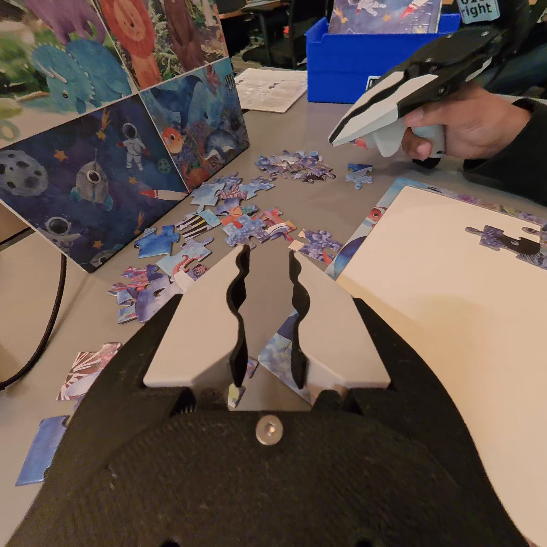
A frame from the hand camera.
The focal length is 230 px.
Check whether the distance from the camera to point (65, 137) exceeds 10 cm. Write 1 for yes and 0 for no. 1
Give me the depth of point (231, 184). about 31.4 cm
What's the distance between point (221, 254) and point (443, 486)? about 22.5 cm
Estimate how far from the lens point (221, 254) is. about 24.2 cm
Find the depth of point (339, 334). about 7.8 cm
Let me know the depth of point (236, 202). about 28.8 cm
